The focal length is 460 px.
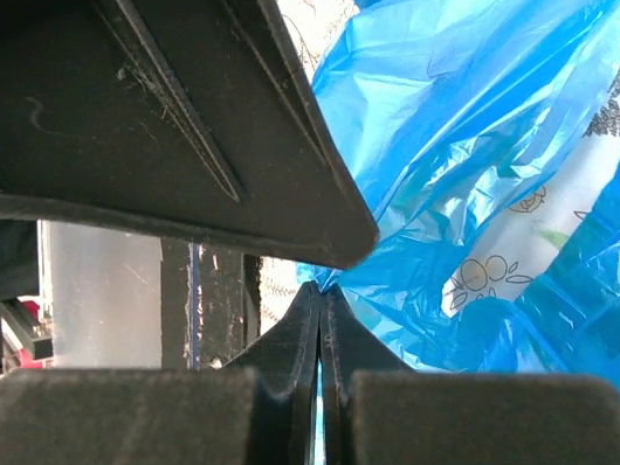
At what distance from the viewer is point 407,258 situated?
0.16m

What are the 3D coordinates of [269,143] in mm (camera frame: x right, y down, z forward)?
(-8, -19, 96)

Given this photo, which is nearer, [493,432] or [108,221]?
[493,432]

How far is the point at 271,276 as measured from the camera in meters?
0.28

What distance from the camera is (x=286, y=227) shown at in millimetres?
99

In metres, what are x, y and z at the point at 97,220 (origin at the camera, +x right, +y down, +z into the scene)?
(-0.037, -0.002, 0.082)

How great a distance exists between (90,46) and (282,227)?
0.05 meters

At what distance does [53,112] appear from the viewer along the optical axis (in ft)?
0.27

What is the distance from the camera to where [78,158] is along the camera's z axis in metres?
0.08

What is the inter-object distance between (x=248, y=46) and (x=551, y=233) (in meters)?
0.12

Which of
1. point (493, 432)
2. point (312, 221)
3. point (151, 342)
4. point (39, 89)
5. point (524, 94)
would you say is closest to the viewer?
point (493, 432)

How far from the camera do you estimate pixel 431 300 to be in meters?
0.17

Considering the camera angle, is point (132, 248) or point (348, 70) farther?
point (132, 248)

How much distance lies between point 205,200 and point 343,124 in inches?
3.23

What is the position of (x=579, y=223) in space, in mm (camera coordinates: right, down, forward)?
(91, -3, 151)

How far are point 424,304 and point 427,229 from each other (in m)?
0.03

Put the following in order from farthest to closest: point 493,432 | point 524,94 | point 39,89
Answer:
point 524,94 > point 39,89 > point 493,432

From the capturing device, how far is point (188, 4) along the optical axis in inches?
3.42

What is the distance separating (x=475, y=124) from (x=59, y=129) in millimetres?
123

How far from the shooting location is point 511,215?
0.553 feet

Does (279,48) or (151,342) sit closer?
(279,48)

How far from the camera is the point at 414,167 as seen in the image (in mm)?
156

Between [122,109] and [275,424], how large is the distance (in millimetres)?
66
